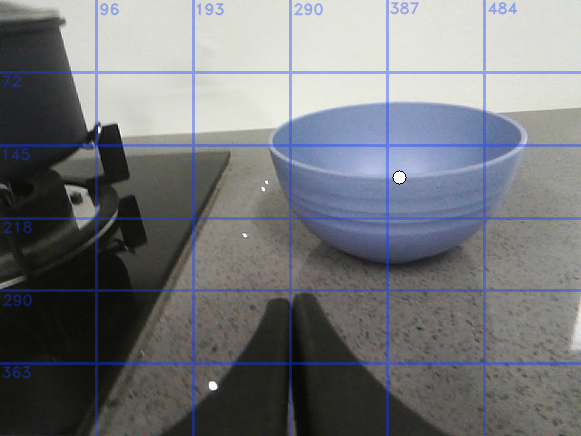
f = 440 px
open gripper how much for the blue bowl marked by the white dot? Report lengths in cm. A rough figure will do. ~12 centimeters
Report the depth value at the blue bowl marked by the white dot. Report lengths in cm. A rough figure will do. ~21 centimeters
